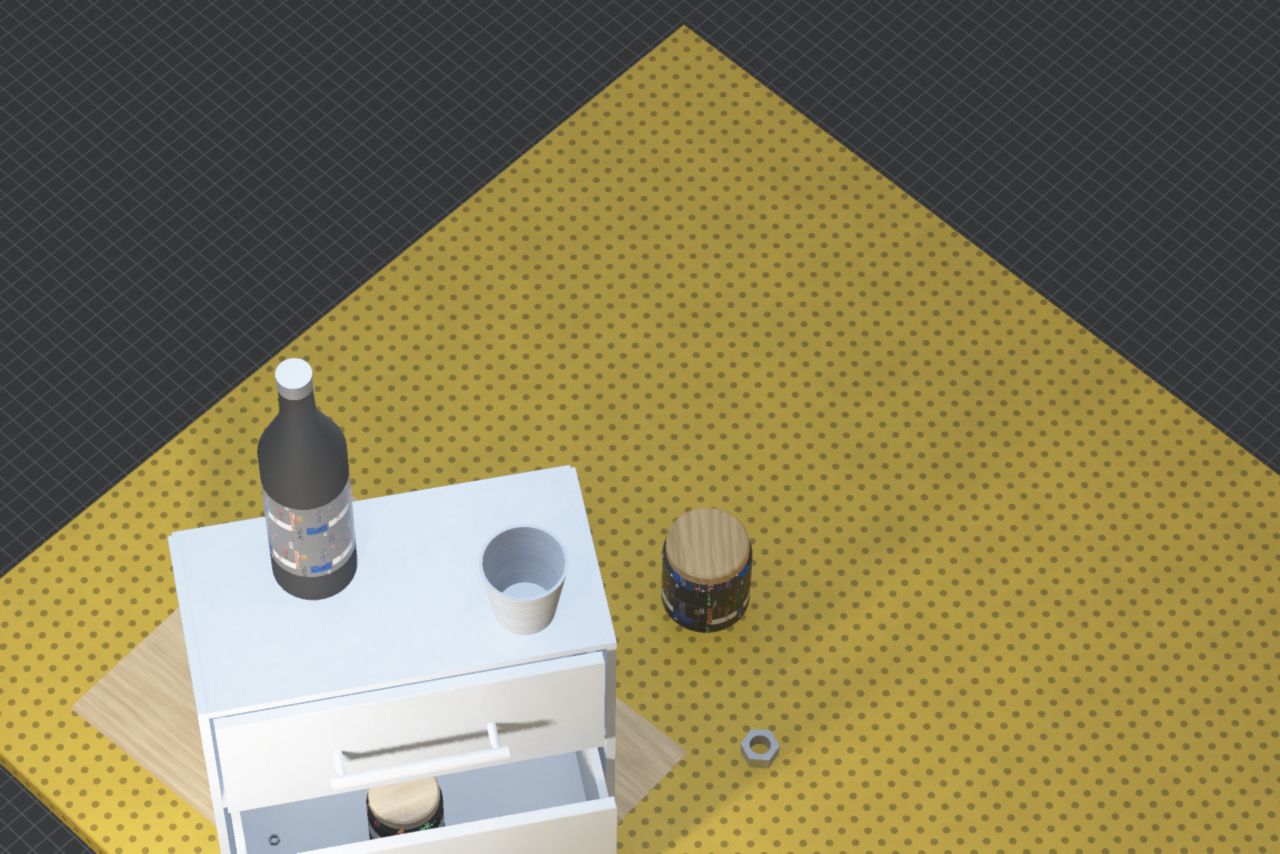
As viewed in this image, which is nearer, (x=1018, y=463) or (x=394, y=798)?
(x=394, y=798)

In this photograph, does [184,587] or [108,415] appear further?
[108,415]

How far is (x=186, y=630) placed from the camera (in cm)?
351.5

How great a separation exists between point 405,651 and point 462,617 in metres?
0.06

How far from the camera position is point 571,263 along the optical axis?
415.1 centimetres

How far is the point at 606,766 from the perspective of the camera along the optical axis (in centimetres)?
370.1

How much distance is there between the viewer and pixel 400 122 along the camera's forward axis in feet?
17.36

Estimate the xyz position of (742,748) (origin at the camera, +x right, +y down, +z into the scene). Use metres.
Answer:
(0.098, 0.306, 3.827)

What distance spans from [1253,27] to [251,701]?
236.9 cm

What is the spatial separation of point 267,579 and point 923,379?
834 mm

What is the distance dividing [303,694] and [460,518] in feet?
0.73

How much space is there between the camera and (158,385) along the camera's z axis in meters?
5.06

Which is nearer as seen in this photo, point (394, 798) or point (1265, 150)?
point (394, 798)

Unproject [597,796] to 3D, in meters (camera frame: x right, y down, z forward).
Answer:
(-0.039, 0.338, 3.681)

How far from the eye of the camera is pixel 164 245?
16.990 feet

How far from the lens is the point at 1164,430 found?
404.6 cm

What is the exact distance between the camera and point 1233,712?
12.696 feet
